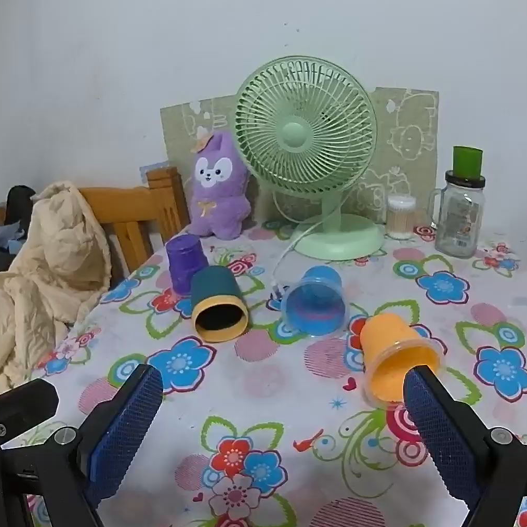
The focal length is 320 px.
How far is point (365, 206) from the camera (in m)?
0.641
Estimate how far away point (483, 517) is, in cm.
4.2
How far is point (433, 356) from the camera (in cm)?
26.1
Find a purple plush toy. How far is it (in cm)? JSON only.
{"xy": [220, 205], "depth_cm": 60.8}
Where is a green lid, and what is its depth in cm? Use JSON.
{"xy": [465, 158], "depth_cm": 42.5}
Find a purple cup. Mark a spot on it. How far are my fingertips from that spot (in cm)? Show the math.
Where the fingertips would meet: at (284, 368), depth: about 12.9 cm
Purple cup: at (185, 254), depth: about 44.2 cm
Forward = object depth - fingertip depth = 44.2 - 12.9 = 31.3 cm
Right of the fingertips: about -13.9 cm
Down from the fingertips: about -7.4 cm
Straight-line distance = sqrt(forward^2 + right^2 + down^2) = sqrt(31.3^2 + (-13.9)^2 + (-7.4)^2) = 35.0 cm
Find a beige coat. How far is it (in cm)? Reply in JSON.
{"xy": [57, 277], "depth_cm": 71.2}
